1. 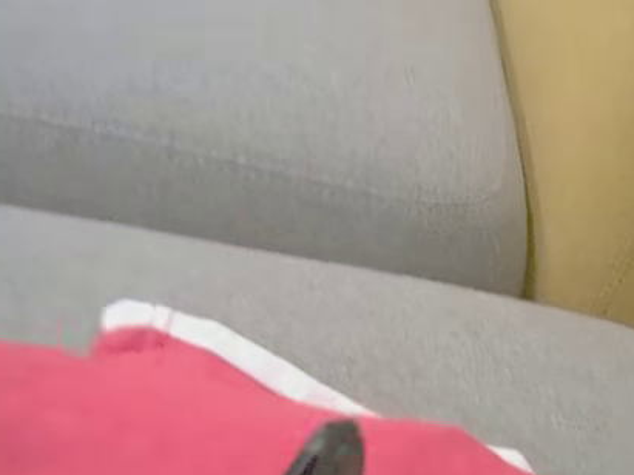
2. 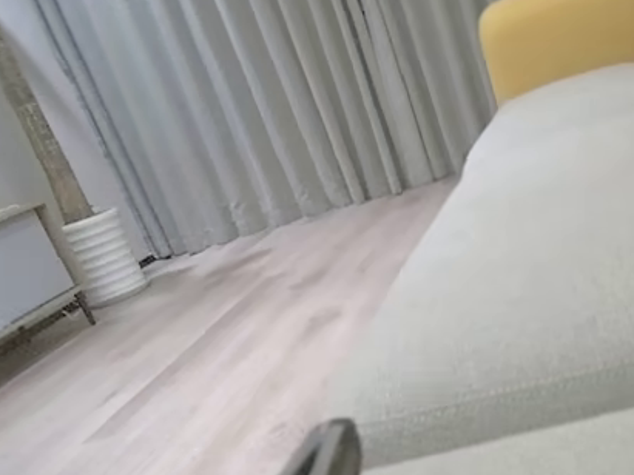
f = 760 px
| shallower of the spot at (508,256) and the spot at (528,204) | spot at (508,256) |
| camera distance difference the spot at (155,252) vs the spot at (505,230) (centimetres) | 353.3 |
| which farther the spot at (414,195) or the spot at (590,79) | spot at (414,195) |
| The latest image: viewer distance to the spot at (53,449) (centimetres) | 192.6 |
